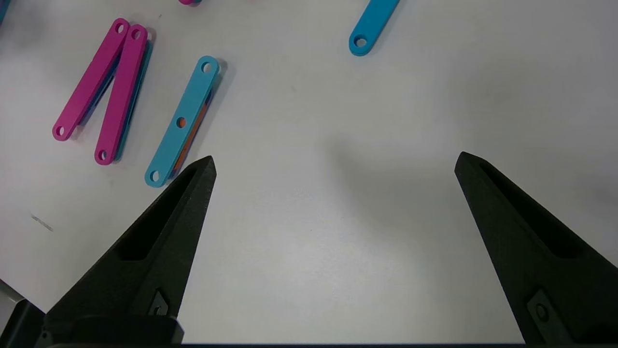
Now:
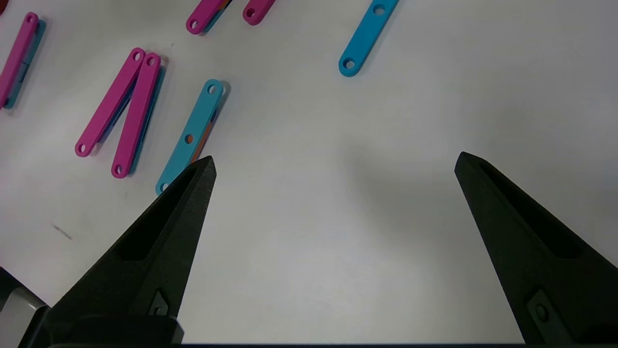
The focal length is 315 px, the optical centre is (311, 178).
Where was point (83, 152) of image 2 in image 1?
[62, 136]
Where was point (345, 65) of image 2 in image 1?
[356, 42]
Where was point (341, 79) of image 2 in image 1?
[350, 58]
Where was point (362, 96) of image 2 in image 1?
[374, 78]
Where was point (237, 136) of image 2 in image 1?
[235, 120]
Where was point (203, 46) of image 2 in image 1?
[196, 19]
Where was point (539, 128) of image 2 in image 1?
[568, 117]
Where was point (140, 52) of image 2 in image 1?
[123, 23]
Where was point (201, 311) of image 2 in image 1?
[197, 308]
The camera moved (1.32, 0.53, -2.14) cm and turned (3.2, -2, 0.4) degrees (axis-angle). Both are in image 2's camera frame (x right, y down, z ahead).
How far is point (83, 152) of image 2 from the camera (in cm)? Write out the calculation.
In image 1: (62, 136)
Lens distortion: small
Corrected for the turn = (62, 136) rotated by (-3.2, 2, -0.4) degrees = (80, 156)
Shift in y = 156 - 152 = 4 px, too small to triangulate
Depth by eye ≈ 32.5 cm
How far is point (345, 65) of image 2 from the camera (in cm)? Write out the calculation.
In image 1: (356, 42)
Lens distortion: small
Corrected for the turn = (356, 42) rotated by (-3.2, 2, -0.4) degrees = (365, 61)
Shift in x = 365 - 345 = 20 px
Pixels from centre = 365 - 311 = 54 px
Depth = (focal length × move right - pixels from centre × move ahead) / shift = (315 × 1.32 - 54 × (-2.14)) / 20 = (415.8 - (-115.56)) / 20 = 531.36 / 20 = 26.6 cm
